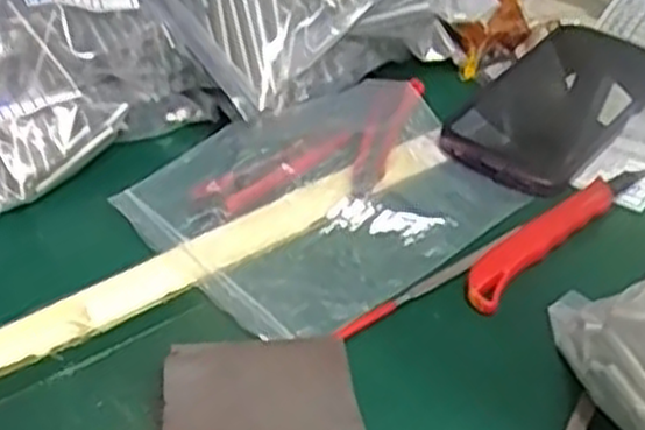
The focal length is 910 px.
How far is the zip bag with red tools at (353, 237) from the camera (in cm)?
50.8
